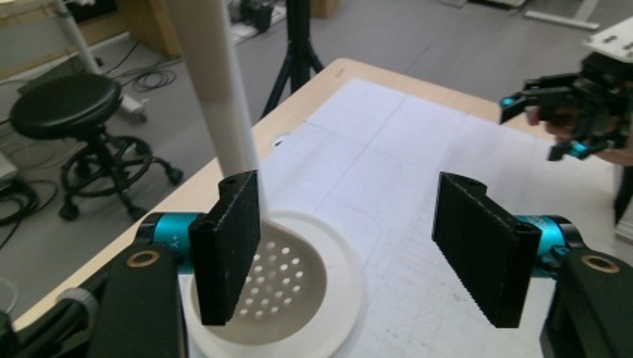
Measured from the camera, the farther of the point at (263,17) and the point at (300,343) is the point at (263,17).
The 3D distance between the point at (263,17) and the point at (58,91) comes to sixty-one inches.
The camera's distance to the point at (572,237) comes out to three inches.
